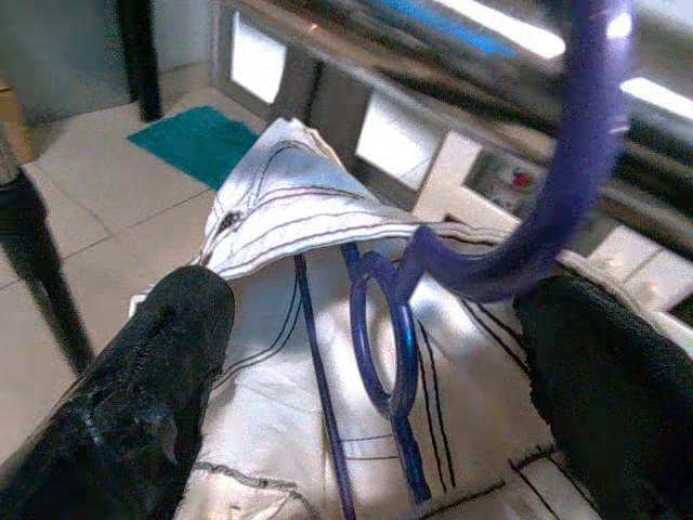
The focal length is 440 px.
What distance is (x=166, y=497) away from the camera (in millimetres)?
63

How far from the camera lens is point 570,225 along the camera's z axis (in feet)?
0.199

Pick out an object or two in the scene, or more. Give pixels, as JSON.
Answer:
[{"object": "purple hanger", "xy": [403, 324]}]

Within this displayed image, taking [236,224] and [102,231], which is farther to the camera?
[102,231]

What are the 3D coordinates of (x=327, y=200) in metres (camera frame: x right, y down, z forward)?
(-0.007, -0.017, 0.139)

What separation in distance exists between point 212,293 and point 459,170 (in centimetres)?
67.9

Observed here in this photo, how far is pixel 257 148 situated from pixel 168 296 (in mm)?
135

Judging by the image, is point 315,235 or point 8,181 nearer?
point 315,235

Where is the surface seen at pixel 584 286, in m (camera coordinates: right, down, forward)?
(0.045, 0.006, 0.084)

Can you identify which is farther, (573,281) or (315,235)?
(315,235)

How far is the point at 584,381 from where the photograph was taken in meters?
0.075

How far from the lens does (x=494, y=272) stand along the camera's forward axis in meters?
0.077

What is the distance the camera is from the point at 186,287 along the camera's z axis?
0.279ft

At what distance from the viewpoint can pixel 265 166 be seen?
0.607 ft

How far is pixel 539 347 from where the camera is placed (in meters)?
0.087

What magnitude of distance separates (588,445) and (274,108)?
1158 millimetres

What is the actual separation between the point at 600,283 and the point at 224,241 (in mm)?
124

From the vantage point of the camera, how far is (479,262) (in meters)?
0.079
